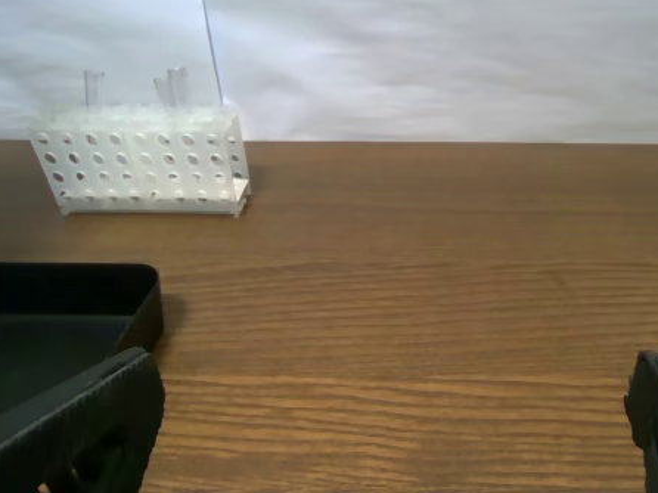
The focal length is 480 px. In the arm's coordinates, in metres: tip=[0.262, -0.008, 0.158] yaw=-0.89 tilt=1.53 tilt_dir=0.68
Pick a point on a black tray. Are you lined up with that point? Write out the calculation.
Black tray: at (27, 322)
Spot straight below the gripper: below the picture
Offset right in the picture ≈ -0.264 m
Offset up in the picture ≈ 0.188 m
Picture right, in the arm's axes = (cos(yaw), sin(yaw)) = (cos(-0.89), sin(-0.89)) = (0.629, -0.777)
Picture up, in the arm's axes = (-sin(yaw), cos(yaw)) = (0.777, 0.629)
Move = offset right × picture right + offset up × picture up = -0.264 × (0.629, -0.777) + 0.188 × (0.777, 0.629) = (-0.020, 0.323) m
Target = tip + move = (0.262, -0.008) + (-0.020, 0.323) = (0.242, 0.315) m
Length of the move = √((-0.020)² + 0.323²) = 0.324 m
Lined up (within 0.02 m)? 0.324 ≥ 0.02, so no
